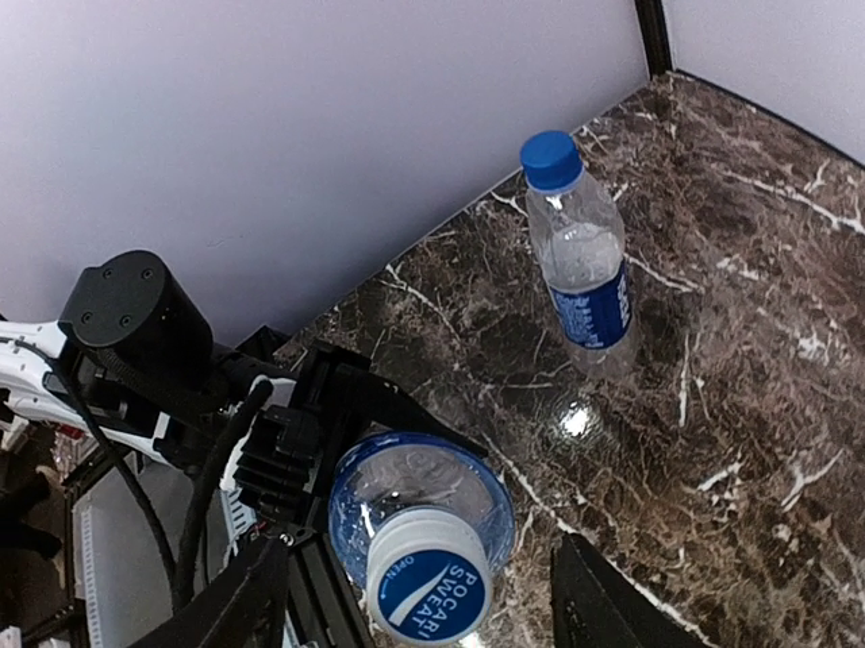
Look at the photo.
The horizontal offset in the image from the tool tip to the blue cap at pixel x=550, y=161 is 63 mm right.
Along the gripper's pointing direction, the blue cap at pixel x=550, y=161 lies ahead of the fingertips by 162 mm.
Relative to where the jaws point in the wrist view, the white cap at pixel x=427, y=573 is 3 mm down.
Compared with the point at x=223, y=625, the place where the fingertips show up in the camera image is higher.
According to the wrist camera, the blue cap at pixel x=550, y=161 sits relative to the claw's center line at 69 mm up.
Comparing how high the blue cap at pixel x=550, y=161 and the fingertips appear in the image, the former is higher.
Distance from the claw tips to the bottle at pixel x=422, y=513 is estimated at 16 mm.
